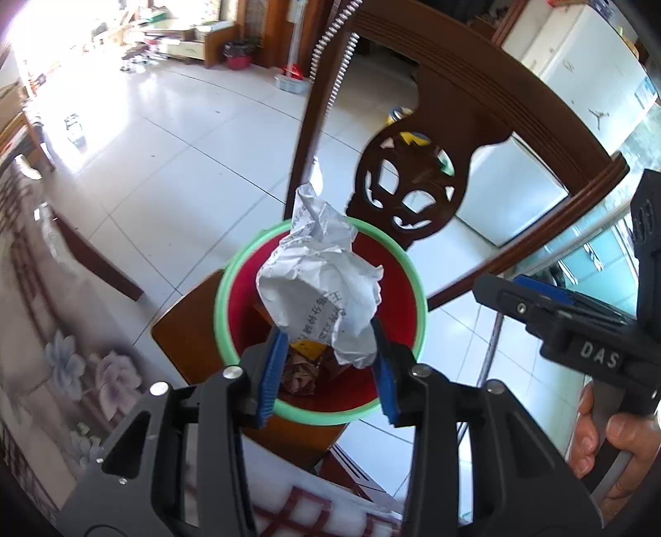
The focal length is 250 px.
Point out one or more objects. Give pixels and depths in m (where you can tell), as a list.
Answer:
- worktop (29, 371)
- floor (173, 157): 1.116 m

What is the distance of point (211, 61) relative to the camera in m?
1.541

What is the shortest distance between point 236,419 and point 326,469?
18.40 inches

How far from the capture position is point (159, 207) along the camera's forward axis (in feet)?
3.211

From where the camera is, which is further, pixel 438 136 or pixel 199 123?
pixel 199 123

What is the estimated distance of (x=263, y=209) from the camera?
3.588 feet

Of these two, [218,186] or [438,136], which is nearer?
[438,136]

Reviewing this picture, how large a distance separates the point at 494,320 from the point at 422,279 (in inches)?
20.42

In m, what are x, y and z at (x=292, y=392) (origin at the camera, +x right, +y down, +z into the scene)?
(-0.051, 0.188, 0.323)

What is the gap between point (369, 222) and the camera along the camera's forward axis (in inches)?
16.97

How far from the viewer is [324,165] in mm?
1293

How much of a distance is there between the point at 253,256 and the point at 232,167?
1059mm

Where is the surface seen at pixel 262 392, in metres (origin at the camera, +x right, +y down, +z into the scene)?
(-0.021, 0.043, 0.073)

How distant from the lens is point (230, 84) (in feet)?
4.948

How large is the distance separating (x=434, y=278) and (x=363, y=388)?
974mm

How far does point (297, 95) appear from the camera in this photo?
1.559 m

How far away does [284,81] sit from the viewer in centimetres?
150.4

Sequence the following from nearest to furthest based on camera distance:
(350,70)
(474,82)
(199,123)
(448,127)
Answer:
(474,82) < (448,127) < (199,123) < (350,70)
